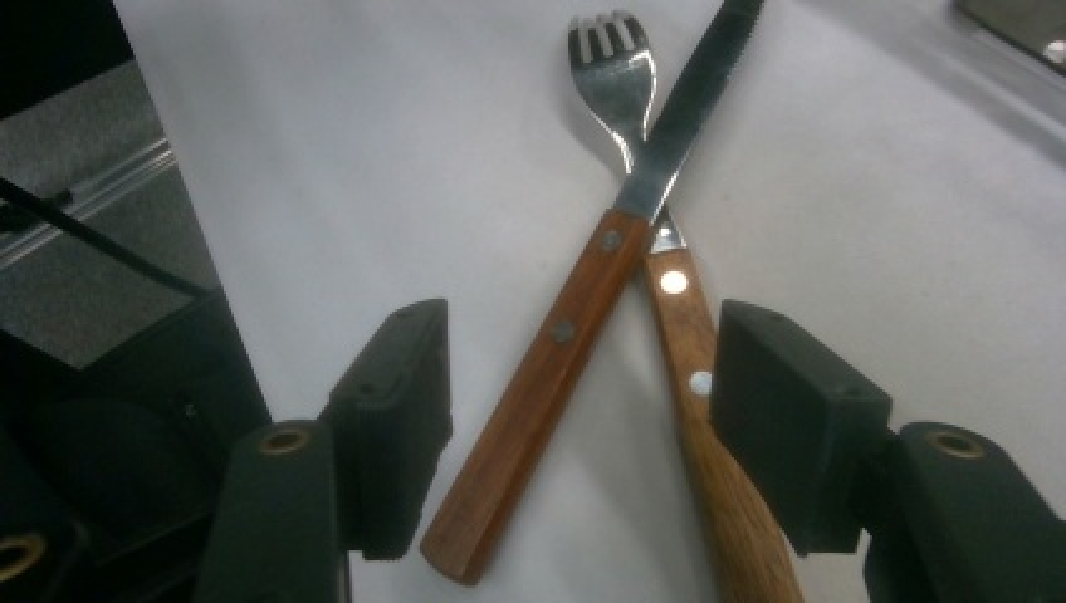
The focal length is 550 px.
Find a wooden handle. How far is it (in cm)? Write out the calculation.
Position in the image: (483, 496)
Opposite edges: (443, 574), (624, 215)
Apparent size = sqrt((624 - 443)**2 + (574 - 215)**2) = 402 px
True size ~ 9.6 cm
Depth = focal length * true size / apparent size = 550 * 9.6 / 402 = 13.1 cm
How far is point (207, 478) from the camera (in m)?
0.197
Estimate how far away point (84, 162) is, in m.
1.058
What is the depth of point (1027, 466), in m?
0.120
